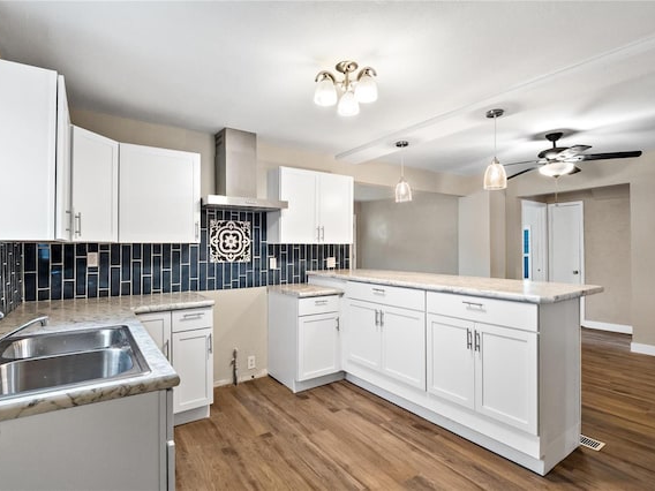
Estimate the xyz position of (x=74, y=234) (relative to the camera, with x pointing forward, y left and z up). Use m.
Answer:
(2.06, 1.52, 0.07)

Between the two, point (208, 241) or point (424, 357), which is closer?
point (424, 357)

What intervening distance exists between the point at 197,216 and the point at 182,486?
73.1 inches

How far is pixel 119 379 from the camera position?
3.63 feet

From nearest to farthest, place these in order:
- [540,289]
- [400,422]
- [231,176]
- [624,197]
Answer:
[540,289] → [400,422] → [231,176] → [624,197]

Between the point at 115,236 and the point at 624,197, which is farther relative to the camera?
the point at 624,197

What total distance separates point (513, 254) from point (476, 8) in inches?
188

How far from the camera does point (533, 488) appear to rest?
75.8 inches

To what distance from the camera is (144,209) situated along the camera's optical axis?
2606 millimetres

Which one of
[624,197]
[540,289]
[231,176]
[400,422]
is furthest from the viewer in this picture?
[624,197]

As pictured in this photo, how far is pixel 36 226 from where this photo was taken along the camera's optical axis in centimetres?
145

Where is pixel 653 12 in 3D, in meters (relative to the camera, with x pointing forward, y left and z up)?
(1.70, -1.52, 1.09)

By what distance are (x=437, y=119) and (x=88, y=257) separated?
3022 mm

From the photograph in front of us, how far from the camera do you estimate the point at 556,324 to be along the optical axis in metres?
2.13

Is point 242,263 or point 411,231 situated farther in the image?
point 411,231

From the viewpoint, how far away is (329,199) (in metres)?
3.73

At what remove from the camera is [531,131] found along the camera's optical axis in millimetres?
3490

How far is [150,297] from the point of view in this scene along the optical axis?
2.71 m

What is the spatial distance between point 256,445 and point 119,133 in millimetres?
2618

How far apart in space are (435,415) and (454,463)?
0.48 meters

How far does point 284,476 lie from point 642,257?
489 centimetres

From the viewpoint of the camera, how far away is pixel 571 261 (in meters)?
5.90

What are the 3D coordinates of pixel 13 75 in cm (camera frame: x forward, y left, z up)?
(137, 127, 69)
